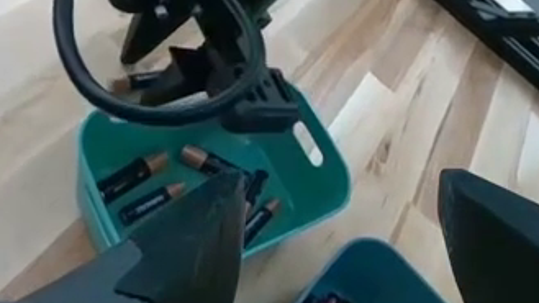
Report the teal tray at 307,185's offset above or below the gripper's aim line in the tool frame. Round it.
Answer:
The gripper should go 5 inches down.
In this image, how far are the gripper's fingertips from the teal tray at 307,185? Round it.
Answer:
10 inches from the fingertips.
